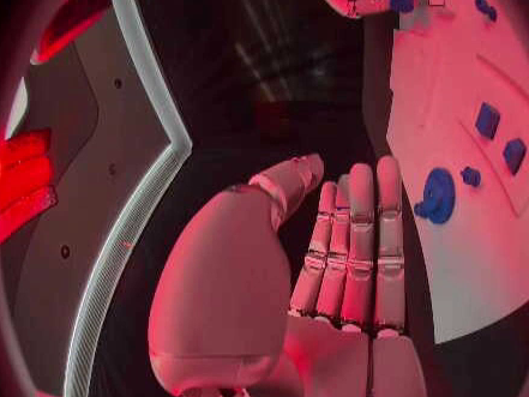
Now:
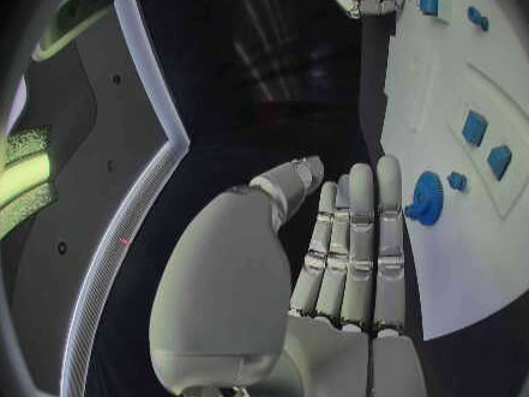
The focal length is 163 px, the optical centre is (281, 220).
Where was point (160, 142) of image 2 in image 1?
[162, 144]
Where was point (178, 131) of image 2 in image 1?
[180, 133]
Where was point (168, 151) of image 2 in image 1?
[170, 153]
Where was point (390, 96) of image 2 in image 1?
[396, 92]
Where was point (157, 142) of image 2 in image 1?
[159, 144]
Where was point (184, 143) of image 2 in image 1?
[186, 145]
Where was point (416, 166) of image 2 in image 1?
[426, 162]
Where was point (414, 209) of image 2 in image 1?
[424, 206]
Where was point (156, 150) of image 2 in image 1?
[158, 152]
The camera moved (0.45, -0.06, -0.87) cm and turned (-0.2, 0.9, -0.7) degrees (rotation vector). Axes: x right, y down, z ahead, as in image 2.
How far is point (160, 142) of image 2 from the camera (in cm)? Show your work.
Match in image 1: (162, 144)
Lens distortion: too large to triangulate
Depth ≈ 115.4 cm
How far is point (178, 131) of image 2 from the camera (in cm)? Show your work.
Match in image 1: (180, 133)
Lens distortion: too large to triangulate
Depth ≈ 124.8 cm
